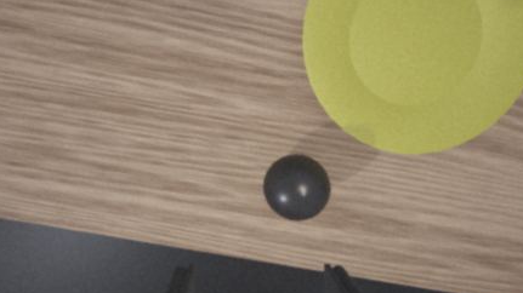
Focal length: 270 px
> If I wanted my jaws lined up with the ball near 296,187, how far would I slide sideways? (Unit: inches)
1.8 in to the right
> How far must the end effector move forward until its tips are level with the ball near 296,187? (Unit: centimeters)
13.1 cm
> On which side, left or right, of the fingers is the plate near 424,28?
right
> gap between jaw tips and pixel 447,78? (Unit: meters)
0.307 m
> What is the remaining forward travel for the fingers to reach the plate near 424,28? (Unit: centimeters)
18.4 cm
